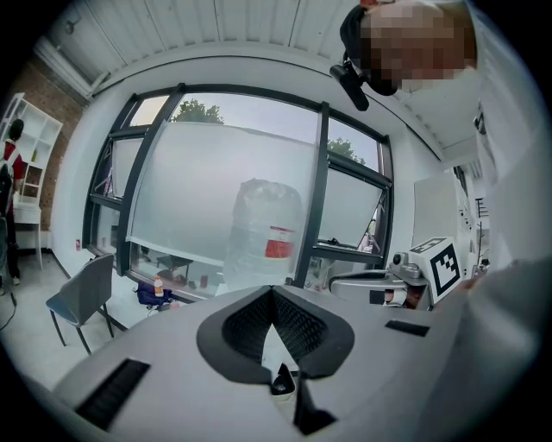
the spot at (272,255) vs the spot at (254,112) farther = The spot at (254,112)
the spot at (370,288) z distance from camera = 0.13 meters
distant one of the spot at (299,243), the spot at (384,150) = The spot at (384,150)
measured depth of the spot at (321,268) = 1.16 meters
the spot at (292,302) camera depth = 0.08 meters
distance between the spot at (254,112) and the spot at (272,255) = 1.38 meters
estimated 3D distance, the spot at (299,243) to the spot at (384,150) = 1.60 meters
